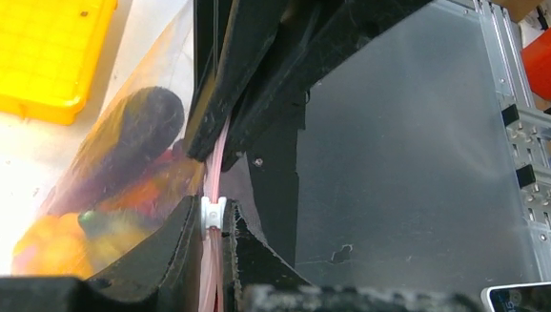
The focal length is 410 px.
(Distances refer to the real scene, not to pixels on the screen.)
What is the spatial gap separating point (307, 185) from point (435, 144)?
247 millimetres

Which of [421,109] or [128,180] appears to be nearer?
[128,180]

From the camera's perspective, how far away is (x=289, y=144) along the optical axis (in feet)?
1.80

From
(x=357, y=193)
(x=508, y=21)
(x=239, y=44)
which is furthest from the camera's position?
(x=508, y=21)

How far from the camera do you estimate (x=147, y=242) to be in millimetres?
96

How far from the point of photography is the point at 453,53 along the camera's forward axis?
2.601ft

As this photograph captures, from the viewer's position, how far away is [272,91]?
0.14 m

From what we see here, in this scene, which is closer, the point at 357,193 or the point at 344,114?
the point at 357,193

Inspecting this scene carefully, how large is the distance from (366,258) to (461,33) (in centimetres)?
53.6

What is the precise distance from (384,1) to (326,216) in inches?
16.67

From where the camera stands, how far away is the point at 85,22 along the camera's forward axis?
0.51m

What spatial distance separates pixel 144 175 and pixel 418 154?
531mm

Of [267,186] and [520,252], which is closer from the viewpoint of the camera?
[267,186]

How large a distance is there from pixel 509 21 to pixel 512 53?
0.346ft

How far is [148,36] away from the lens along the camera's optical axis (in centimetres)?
54.3

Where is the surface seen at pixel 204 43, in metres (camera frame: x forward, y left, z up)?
(0.168, 0.029, 0.046)

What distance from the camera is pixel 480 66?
0.81 meters

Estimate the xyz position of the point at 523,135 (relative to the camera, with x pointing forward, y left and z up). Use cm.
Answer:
(74.5, -41.7, 3.4)

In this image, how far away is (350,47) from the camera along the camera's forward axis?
0.14 m

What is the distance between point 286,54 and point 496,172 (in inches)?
25.61

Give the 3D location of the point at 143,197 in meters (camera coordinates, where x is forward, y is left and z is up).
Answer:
(0.176, 0.058, -0.018)

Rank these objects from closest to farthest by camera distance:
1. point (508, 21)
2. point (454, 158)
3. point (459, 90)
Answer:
1. point (454, 158)
2. point (459, 90)
3. point (508, 21)

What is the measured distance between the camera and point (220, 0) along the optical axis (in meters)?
0.15
